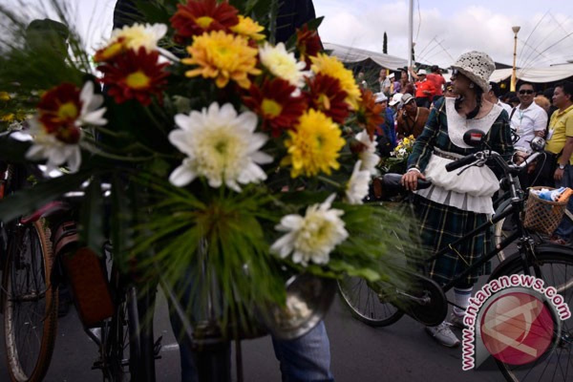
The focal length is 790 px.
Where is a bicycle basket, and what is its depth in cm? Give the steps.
Position in the image: (543, 213)
Endpoints: (528, 196), (556, 227)
Size in the image = √((556 − 528)² + (227 − 196)²) = 42 px
True size ≈ 20.2 cm
Depth = focal length × true size / size in the image = 790 × 20.2 / 42 = 380.0 cm
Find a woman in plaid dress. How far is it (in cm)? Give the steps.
Position in the image: (452, 189)
Endpoints: (443, 342), (471, 51)
Size in the image = √((471 − 443)² + (342 − 51)²) = 292 px
True size ≈ 162.7 cm
Depth = focal length × true size / size in the image = 790 × 162.7 / 292 = 440.2 cm
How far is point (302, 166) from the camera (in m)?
2.43
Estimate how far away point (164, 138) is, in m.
2.45
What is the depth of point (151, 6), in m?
2.58
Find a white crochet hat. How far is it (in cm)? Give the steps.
Position in the image: (476, 68)
Endpoints: (460, 55), (489, 77)
Size in the image = √((489 − 460)² + (77 − 55)²) = 36 px
True size ≈ 19.5 cm
Depth = focal length × true size / size in the image = 790 × 19.5 / 36 = 427.9 cm
